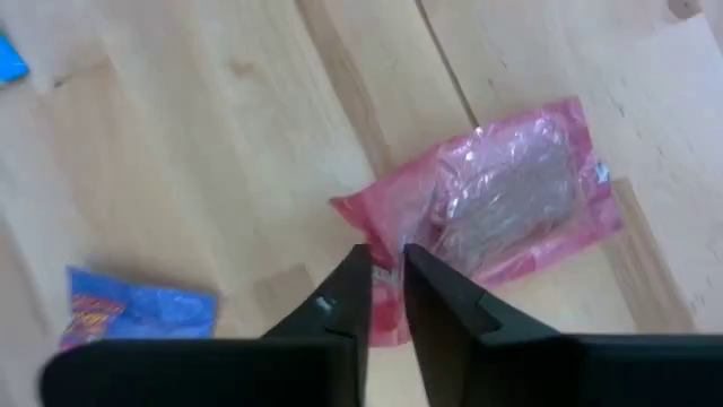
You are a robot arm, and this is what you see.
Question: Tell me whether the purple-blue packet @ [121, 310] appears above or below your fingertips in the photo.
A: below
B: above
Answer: A

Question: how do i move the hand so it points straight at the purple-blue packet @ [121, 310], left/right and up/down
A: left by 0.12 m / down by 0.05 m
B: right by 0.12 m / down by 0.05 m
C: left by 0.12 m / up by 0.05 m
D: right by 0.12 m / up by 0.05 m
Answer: A

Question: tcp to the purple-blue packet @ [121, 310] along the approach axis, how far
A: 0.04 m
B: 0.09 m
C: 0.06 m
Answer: A

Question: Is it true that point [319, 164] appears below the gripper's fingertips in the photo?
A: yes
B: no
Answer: B

